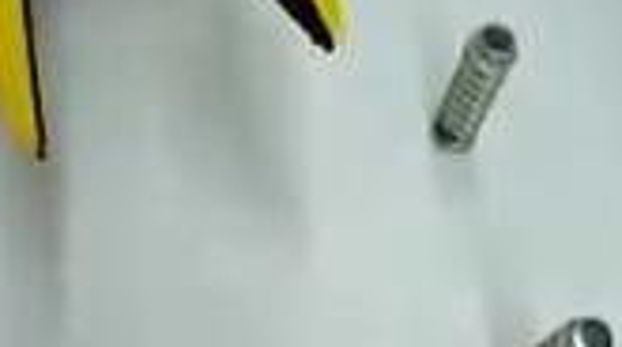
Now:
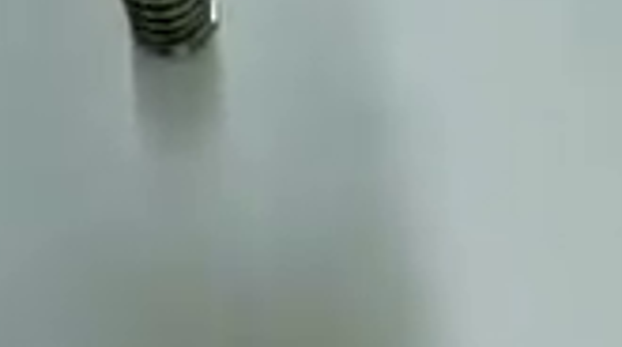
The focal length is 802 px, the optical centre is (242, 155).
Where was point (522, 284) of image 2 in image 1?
out of view
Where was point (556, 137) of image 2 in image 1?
out of view
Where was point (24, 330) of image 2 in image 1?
out of view
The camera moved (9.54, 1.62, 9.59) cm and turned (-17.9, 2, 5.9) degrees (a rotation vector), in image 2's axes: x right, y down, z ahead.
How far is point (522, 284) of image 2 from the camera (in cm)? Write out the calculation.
Same point in image 1: out of view, so can't triangulate
Estimated depth ≈ 13.9 cm
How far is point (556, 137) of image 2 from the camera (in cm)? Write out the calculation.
Same point in image 1: out of view, so can't triangulate
Estimated depth ≈ 14.5 cm
